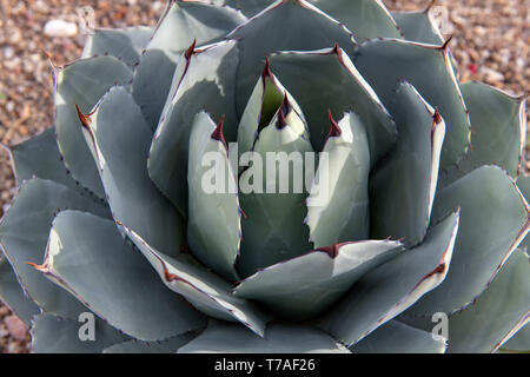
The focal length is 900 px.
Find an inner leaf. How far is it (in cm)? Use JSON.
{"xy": [270, 103], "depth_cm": 50.0}
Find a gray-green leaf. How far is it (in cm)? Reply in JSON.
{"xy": [263, 345], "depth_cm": 49.3}
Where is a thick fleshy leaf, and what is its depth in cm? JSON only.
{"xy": [181, 111], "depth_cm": 50.9}
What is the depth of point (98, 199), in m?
0.566
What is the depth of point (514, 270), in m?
0.526
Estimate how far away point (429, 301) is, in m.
0.513
